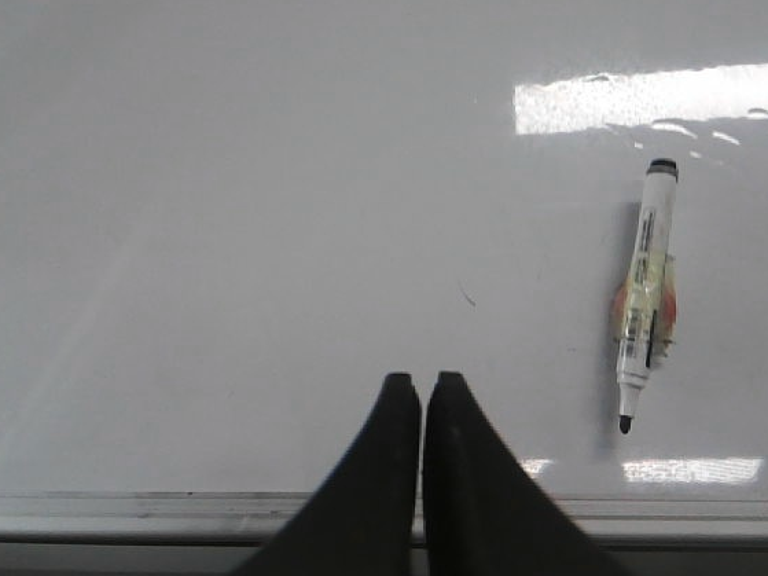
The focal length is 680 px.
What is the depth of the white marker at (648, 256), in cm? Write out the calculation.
Real size ≈ 14.1 cm
Edges: (625, 432), (661, 160)
Apparent size = √((661 − 625)² + (432 − 160)²) = 274 px
Distance from the camera = focal length × real size ÷ apparent size = 680 × 14.1 ÷ 274 = 35.0 cm
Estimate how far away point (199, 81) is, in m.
0.406
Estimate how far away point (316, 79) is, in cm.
40.4
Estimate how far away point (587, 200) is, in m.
0.367
